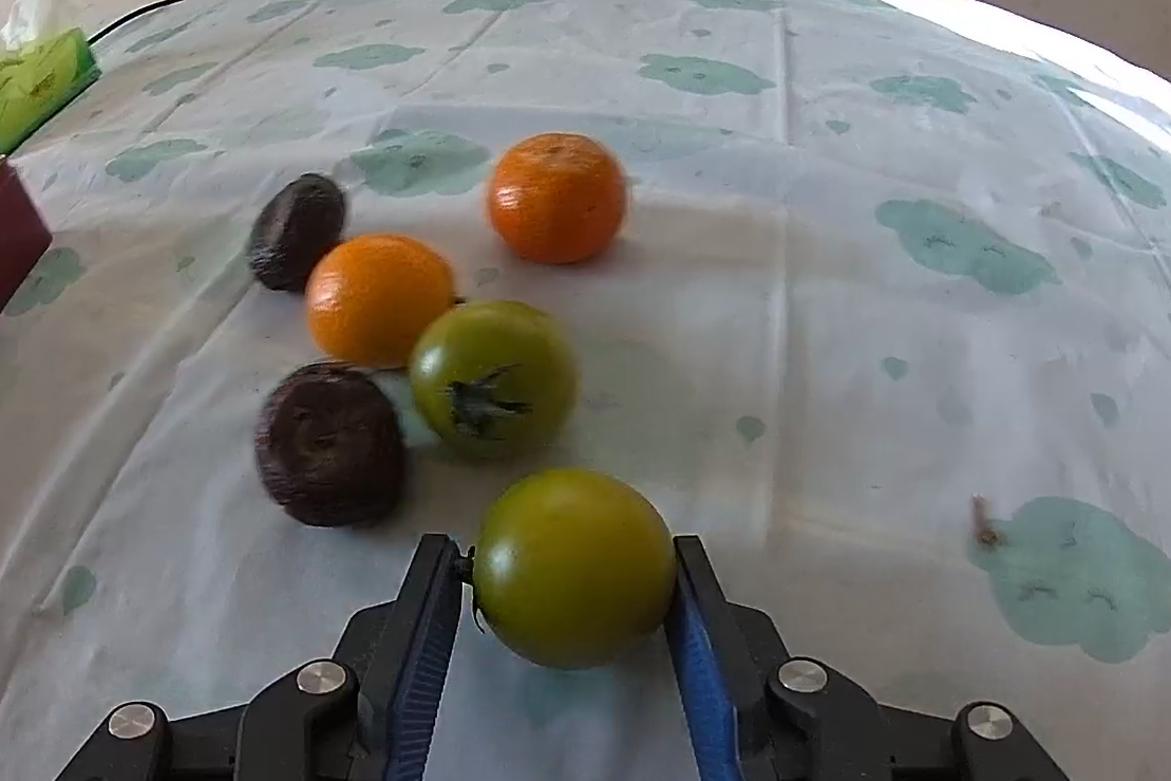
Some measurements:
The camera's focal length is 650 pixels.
[request] For the wrinkled dark fruit at (331, 449) to have a smaller x coordinate than the orange at (560, 186), which way must the x-axis increase across the image: right or left?
(a) left (b) right
[reply] (b) right
[request] Poking the orange at (560, 186) so it drifts away from the wrinkled dark fruit at (331, 449): right or left side, as the camera sees it?
(a) right (b) left
[reply] (b) left
[request] A graduated filter darkens the photo progressively toward its top edge. Which of the orange at (560, 186) or the wrinkled dark fruit at (331, 449) gets darkened more?
(a) the wrinkled dark fruit (b) the orange
[reply] (b) the orange
